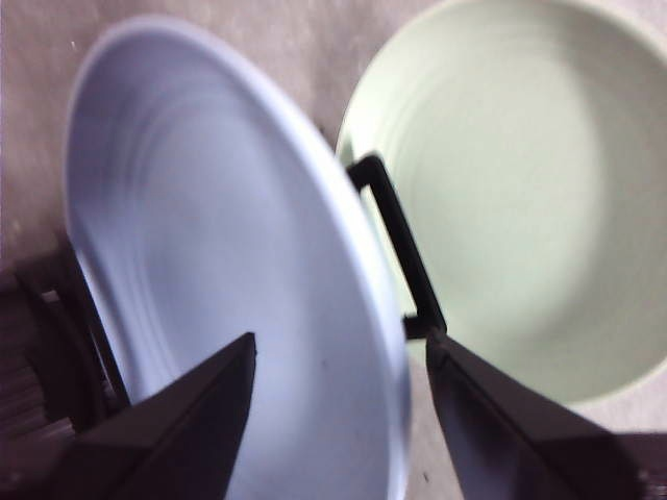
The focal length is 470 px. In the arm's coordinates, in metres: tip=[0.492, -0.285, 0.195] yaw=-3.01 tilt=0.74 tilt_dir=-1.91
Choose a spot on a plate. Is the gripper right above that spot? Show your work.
Plate: pixel (219, 228)
Spot straight below the gripper: (301, 369)
Gap right in the image ~ -0.027 m
Gap up in the image ~ 0.052 m
Image right, in the arm's axes = (cos(yaw), sin(yaw)) = (cos(-3.01), sin(-3.01)) = (-0.991, -0.131)
Image up, in the arm's axes = (-sin(yaw), cos(yaw)) = (0.131, -0.991)
Move = gap right * image right + gap up * image up = -0.027 * (-0.991, -0.131) + 0.052 * (0.131, -0.991) = (0.034, -0.048) m
New position = tip + move = (0.492, -0.285) + (0.034, -0.048) = (0.526, -0.333) m
Length of the move = sqrt(0.034**2 + (-0.048)**2) = 0.059 m
Lined up (within 0.02 m)? 0.059 >= 0.02, so no
